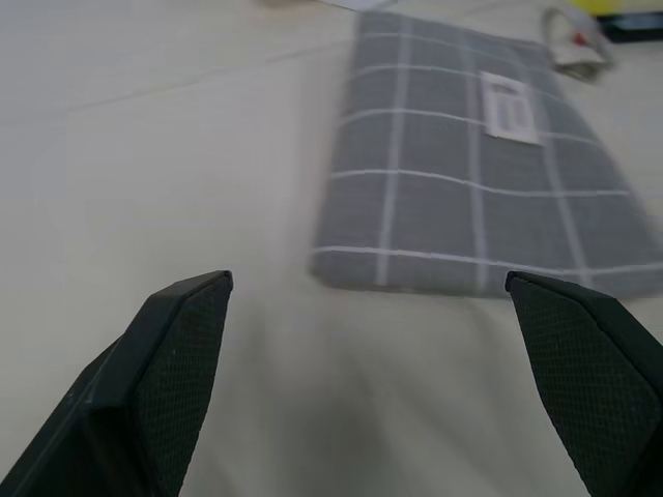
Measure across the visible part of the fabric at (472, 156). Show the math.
Physical size ≈ 12.7 cm
Edge pixels: (336, 148), (616, 166)
Size in the image = √((616 - 336)² + (166 - 148)²) = 281 px
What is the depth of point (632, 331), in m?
0.066
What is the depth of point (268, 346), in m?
0.126
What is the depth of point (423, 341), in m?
0.128
